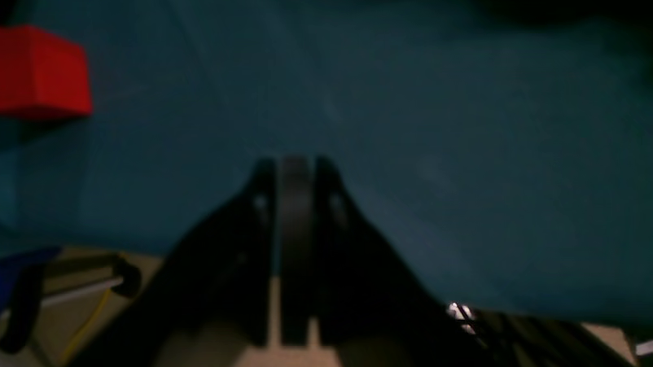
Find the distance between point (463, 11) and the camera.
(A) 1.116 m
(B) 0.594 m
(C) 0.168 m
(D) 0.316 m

C

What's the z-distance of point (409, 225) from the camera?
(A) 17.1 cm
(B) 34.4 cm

A

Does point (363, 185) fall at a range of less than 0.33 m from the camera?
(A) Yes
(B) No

A

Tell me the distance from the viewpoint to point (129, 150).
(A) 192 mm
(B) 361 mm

A

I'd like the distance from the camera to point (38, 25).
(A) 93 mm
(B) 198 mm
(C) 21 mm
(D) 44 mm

B

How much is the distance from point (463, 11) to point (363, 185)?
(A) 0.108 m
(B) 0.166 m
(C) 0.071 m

C

